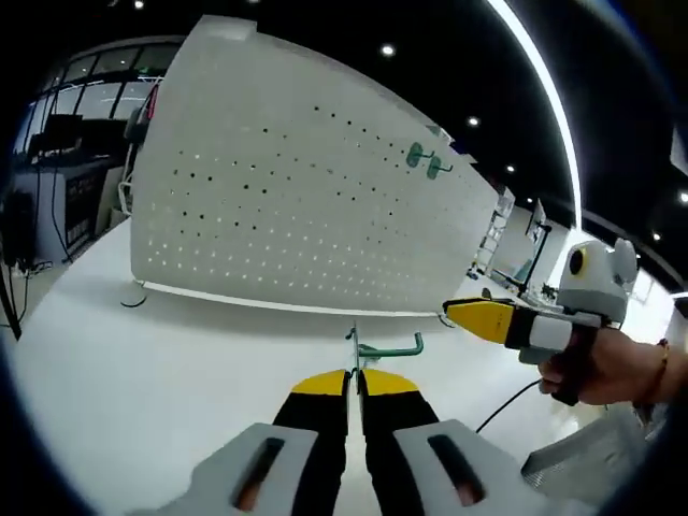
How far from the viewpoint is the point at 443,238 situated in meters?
0.46

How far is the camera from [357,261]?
38.9cm

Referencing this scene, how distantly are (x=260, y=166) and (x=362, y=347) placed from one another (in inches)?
11.50

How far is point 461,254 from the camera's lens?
514 millimetres

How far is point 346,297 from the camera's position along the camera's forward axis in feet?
1.36

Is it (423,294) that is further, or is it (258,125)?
(423,294)

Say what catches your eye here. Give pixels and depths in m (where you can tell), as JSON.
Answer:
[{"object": "white table", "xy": [129, 367]}, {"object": "green hook", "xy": [398, 353]}, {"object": "white pegboard", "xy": [269, 204], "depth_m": 0.286}]

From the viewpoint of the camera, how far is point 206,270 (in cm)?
28.4

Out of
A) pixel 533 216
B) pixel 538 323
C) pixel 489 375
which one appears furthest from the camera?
pixel 533 216

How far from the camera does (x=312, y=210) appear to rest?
31.6cm

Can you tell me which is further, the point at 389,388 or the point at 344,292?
the point at 344,292

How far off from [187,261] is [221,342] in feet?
0.41

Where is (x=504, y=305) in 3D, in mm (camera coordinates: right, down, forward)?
(105, 29, 127)

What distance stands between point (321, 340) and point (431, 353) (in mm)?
219

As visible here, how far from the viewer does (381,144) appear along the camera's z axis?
30.9 centimetres

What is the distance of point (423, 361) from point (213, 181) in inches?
16.97

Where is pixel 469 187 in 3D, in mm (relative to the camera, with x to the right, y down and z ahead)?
(259, -164, 426)

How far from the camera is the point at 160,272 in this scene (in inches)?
9.84
